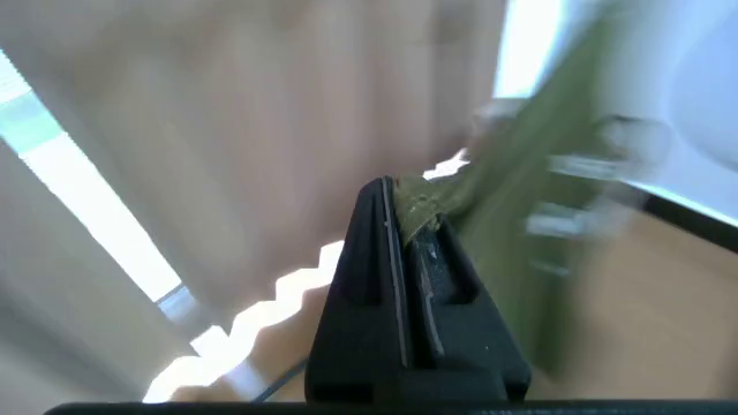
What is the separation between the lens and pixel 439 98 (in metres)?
1.170

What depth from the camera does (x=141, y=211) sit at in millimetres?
720

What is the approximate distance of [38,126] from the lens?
553 millimetres

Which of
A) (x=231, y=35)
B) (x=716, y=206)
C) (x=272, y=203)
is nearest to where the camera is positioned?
(x=231, y=35)

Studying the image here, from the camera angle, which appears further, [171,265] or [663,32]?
[663,32]

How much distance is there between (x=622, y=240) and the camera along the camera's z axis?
1213mm

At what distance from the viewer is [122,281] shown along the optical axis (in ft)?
2.537

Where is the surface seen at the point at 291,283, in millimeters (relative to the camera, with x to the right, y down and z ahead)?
(-228, 241, 1133)

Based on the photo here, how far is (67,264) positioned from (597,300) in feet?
4.268

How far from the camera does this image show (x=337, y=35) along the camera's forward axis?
825 millimetres

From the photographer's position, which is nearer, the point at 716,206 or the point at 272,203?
the point at 272,203

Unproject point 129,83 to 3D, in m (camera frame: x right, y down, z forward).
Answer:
(-0.391, -0.198, 0.614)

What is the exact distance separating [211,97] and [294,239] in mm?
466

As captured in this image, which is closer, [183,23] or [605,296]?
[183,23]

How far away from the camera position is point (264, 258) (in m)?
1.001

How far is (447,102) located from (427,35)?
0.257 metres

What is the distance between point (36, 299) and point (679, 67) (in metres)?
1.672

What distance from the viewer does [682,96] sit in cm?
110.9

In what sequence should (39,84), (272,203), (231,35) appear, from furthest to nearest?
(272,203) > (231,35) > (39,84)

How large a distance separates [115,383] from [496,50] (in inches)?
56.64

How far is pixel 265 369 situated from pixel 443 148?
2.964ft

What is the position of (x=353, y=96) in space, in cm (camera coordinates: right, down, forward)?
(-3.2, -27.0, 93.7)

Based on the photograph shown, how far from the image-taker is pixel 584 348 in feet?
3.200
